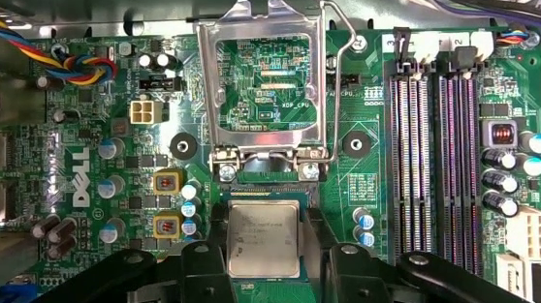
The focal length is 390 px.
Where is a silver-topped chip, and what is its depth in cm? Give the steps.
Location: (262, 235)
Endpoints: (264, 200), (264, 278)
Size in the image = 278 - 200 = 78 px
Actual size ≈ 3.2 cm
Depth = focal length · actual size / size in the image = 390 · 3.2 / 78 = 16.0 cm
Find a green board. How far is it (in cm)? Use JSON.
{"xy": [90, 179], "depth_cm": 17.1}
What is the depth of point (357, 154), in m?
0.165
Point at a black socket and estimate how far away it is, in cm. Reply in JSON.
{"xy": [270, 192], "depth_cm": 16.5}
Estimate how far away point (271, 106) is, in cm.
16.8
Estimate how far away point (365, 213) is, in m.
0.164
